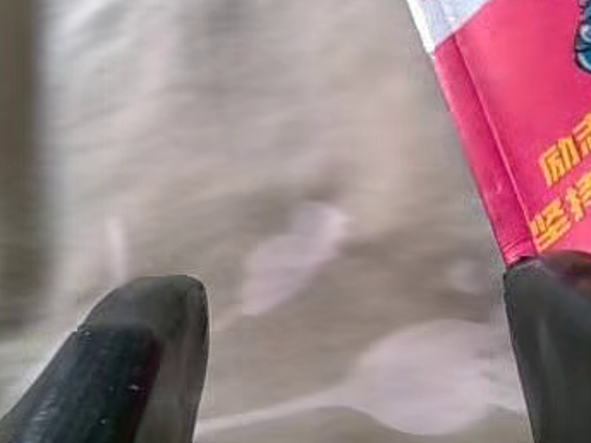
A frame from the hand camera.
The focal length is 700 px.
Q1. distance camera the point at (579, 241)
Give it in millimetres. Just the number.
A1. 97

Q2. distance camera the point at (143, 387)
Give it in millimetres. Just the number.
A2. 68

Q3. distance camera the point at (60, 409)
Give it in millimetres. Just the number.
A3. 63

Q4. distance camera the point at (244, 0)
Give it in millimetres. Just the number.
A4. 152

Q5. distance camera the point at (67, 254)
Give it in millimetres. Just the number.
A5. 154

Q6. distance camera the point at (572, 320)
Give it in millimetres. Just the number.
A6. 82

